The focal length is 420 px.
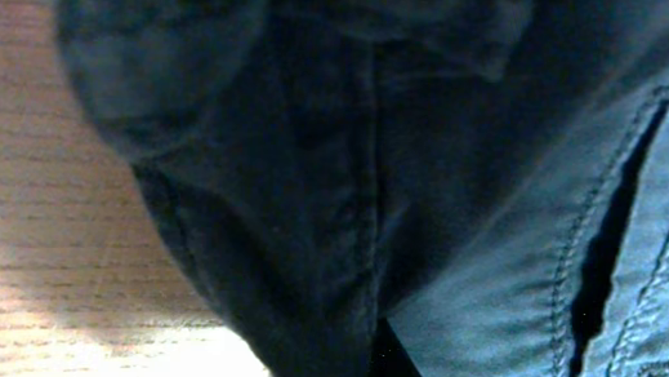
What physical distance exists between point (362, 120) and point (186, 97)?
32 mm

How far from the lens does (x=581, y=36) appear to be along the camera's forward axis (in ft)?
0.256

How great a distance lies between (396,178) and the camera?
0.271ft

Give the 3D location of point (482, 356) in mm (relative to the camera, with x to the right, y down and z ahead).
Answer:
(35, 40, 96)

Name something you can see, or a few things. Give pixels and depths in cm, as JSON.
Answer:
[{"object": "seamed fabric", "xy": [358, 152], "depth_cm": 8.1}, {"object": "pocket slit", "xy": [615, 243], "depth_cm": 9.1}]

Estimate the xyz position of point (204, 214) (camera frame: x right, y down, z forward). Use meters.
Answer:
(-0.025, 0.005, 0.081)

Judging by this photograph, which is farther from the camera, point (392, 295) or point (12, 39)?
point (392, 295)

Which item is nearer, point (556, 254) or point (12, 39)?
point (12, 39)

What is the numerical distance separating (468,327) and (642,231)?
4.4 centimetres

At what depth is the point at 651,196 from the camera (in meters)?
0.088

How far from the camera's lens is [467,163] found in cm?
8.3

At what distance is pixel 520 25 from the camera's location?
3.04 inches

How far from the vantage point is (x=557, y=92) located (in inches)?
3.18

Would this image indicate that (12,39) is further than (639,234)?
No

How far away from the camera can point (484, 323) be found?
9.4cm

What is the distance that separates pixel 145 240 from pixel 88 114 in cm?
2.5

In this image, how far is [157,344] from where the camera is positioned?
0.293 feet

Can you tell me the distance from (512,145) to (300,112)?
1.67 inches
